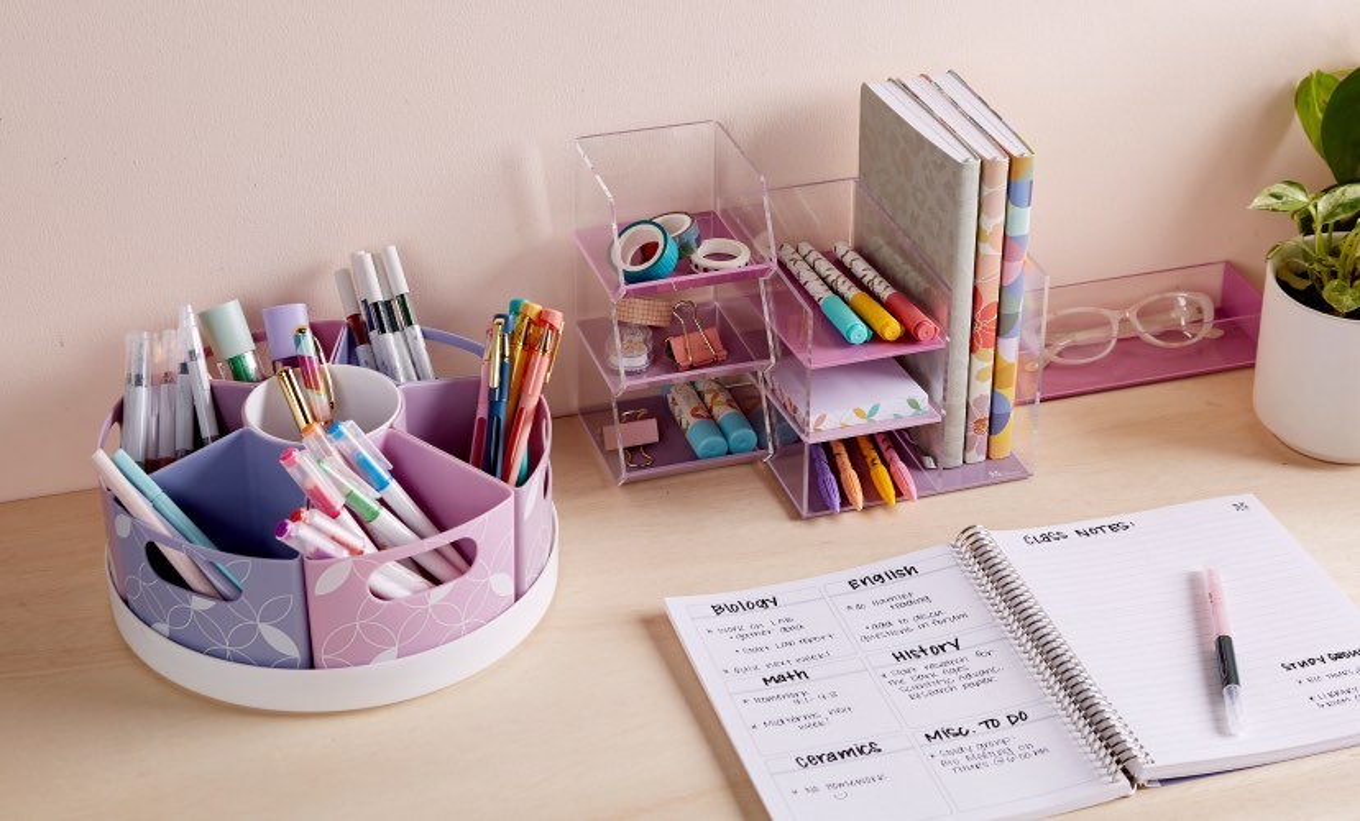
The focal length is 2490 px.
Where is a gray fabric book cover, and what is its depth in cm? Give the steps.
Location: (940, 238)
Opposite edges: (891, 84), (960, 462)
Size in the image = √((960 − 891)² + (462 − 84)²) = 384 px
Real size ≈ 23.5 cm
Depth = focal length × real size / size in the image = 2490 × 23.5 / 384 = 152.4 cm
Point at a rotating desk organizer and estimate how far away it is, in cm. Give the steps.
Location: (332, 598)
Opposite edges: (112, 605), (555, 519)
Size in the image = √((555 − 112)² + (605 − 519)²) = 451 px
Real size ≈ 25.1 cm
Depth = focal length × real size / size in the image = 2490 × 25.1 / 451 = 138.6 cm
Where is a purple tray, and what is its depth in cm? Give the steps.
Location: (1152, 357)
Opposite edges: (1043, 368), (1260, 306)
Size in the image = √((1260 − 1043)² + (368 − 306)²) = 226 px
Real size ≈ 15.3 cm
Depth = focal length × real size / size in the image = 2490 × 15.3 / 226 = 168.6 cm
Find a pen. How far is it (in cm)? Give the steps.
Location: (547, 376)
Opposite edges: (523, 483), (557, 311)
Size in the image = √((557 − 523)² + (483 − 311)²) = 175 px
Real size ≈ 10.0 cm
Depth = focal length × real size / size in the image = 2490 × 10.0 / 175 = 142.3 cm
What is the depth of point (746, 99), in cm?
156.2
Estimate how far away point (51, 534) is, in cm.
152.8
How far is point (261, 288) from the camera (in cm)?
153.2
